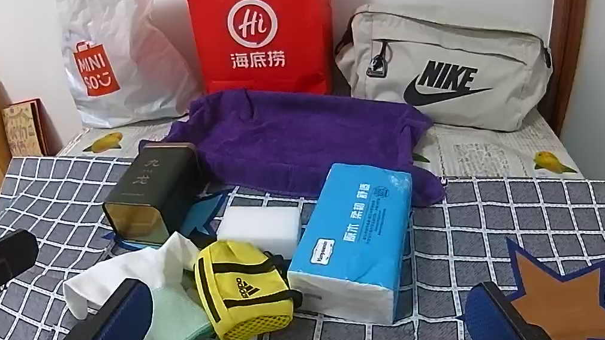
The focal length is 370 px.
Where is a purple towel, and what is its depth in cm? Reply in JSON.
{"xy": [279, 143], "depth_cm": 54.2}
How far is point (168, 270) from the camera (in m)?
0.303
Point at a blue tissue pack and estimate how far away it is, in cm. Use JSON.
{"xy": [346, 265], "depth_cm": 28.7}
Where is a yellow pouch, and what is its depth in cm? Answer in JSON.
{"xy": [246, 300], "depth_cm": 27.8}
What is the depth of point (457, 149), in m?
0.511
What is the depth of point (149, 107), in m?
0.606
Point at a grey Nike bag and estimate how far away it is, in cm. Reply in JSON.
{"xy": [466, 70], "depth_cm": 52.4}
